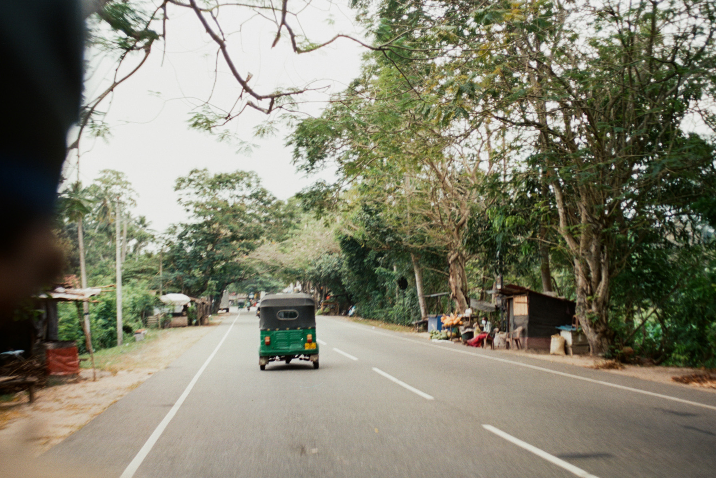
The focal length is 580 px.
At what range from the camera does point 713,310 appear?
45.1ft

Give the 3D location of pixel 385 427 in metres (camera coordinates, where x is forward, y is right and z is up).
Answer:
(7.23, 0.33, -2.34)

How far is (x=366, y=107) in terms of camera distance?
10.7 m

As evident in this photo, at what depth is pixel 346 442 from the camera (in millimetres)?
6437

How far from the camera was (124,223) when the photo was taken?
39950 mm

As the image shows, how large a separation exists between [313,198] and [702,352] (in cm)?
1189

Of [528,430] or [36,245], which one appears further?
[528,430]

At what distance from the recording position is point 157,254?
50733 mm

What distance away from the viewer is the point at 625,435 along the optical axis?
6.57 metres

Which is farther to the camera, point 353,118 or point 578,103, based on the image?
point 578,103

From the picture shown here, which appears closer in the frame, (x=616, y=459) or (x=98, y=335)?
(x=616, y=459)

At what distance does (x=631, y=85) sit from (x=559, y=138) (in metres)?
3.90

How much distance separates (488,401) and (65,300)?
33.9 feet

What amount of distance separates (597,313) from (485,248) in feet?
19.4

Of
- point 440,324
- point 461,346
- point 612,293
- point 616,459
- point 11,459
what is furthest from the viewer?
point 440,324

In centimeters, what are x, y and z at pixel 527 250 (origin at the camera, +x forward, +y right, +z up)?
(1925, 560, -38)

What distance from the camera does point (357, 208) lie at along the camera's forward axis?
32.5 m

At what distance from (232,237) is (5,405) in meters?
39.4

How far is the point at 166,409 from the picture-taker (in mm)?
9182

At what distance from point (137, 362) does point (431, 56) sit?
12918mm

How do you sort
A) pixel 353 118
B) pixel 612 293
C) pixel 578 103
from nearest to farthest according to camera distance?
1. pixel 353 118
2. pixel 578 103
3. pixel 612 293

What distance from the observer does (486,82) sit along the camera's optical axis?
1122cm

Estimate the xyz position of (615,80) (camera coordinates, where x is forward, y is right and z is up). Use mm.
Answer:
(12656, 5596, 3449)
